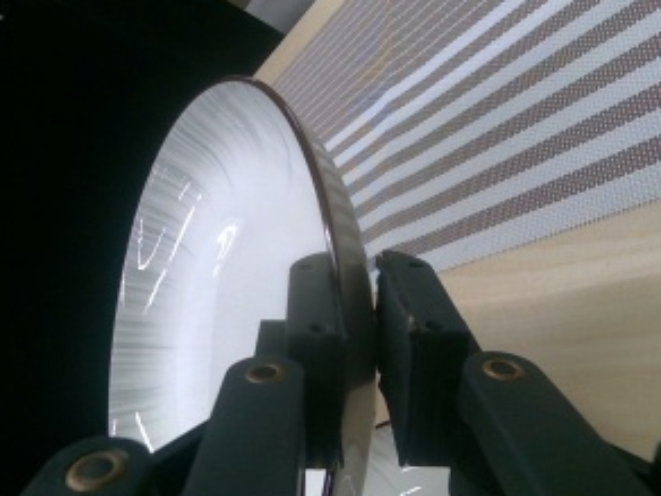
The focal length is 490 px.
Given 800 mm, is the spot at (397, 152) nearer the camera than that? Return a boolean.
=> True
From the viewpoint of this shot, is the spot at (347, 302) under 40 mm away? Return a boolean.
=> False
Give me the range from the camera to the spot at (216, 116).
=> Approx. 186 mm
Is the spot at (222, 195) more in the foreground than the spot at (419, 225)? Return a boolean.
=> True
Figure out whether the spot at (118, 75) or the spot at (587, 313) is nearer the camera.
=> The spot at (587, 313)
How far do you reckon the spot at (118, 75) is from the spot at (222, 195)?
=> Approx. 1489 mm
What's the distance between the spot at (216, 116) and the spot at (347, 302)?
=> Approx. 124 mm
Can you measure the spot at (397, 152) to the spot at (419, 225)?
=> Approx. 64 mm
